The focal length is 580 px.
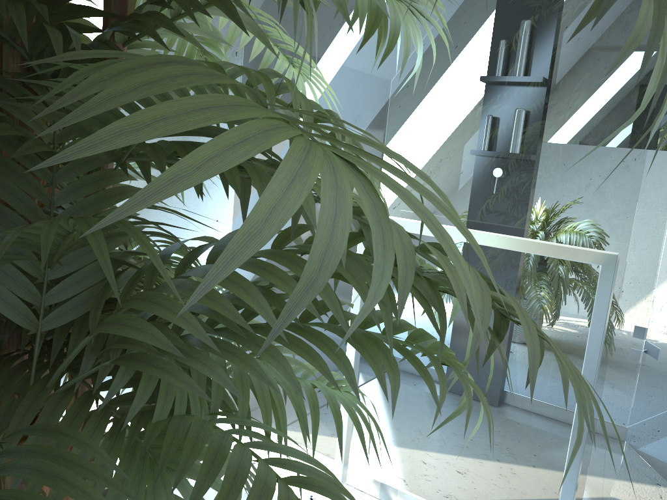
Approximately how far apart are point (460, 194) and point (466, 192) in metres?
0.02

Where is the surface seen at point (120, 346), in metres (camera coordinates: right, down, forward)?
(-0.16, 0.07, 0.42)

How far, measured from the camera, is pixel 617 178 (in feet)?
4.28

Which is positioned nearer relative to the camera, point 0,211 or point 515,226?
point 0,211

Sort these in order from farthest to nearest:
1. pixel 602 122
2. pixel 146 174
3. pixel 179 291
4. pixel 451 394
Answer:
pixel 451 394 > pixel 602 122 > pixel 146 174 > pixel 179 291

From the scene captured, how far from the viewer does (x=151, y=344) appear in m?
0.38

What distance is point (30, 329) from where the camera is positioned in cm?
44

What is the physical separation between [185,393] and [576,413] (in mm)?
1073

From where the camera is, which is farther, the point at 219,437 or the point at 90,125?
the point at 90,125

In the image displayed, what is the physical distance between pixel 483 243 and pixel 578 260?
0.21m

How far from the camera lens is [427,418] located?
1.63 m

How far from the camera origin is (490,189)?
4.82 ft

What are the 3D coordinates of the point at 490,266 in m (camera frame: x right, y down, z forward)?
(0.40, 0.04, 1.49)

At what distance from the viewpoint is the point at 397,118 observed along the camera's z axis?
1597 mm

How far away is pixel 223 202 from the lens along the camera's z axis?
1.99 m

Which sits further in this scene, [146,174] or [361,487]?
[361,487]

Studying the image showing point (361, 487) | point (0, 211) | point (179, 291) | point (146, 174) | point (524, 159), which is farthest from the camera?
point (361, 487)

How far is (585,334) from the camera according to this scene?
1.37 meters

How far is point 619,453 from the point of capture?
7.14ft

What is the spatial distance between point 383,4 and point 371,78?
1.09 m

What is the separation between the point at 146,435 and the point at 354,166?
11.9 inches

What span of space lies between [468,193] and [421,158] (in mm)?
165

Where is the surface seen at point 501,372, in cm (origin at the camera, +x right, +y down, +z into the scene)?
(43, 32, 149)
